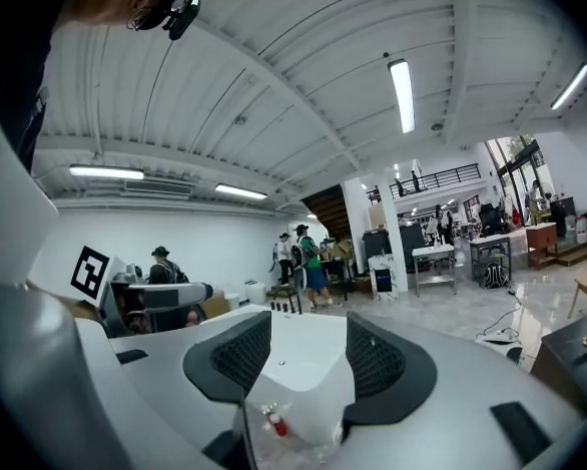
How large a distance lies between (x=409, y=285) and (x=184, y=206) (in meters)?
4.998

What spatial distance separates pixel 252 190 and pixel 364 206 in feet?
11.407

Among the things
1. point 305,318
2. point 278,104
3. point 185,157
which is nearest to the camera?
point 305,318

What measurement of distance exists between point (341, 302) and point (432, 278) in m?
1.832

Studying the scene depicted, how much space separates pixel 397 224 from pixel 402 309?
1.583 meters

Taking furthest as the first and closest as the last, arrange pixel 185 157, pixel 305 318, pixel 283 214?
pixel 283 214 > pixel 185 157 > pixel 305 318

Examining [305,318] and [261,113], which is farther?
[261,113]

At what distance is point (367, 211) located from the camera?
187.68 inches

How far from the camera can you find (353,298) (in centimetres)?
285.5

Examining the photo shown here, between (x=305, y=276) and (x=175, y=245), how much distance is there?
2891 mm

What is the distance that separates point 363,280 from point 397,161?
263.4cm

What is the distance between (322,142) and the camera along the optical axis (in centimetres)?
234.9

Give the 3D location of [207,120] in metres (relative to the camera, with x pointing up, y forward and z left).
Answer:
(1.424, 1.521, 1.090)

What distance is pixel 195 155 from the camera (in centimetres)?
204.5

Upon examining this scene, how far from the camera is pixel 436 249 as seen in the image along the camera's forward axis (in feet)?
6.377

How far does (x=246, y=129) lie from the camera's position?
6.058ft

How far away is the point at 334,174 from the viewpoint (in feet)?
11.161

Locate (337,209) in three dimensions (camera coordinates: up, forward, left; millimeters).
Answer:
(800, 4605, -1369)

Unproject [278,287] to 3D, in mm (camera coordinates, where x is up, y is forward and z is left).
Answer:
(-1619, 4540, 464)

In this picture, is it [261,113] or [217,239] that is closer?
[261,113]

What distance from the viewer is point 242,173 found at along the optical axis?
270.0 cm

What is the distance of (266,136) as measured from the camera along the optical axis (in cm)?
206.3

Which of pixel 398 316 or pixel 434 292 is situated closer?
pixel 398 316
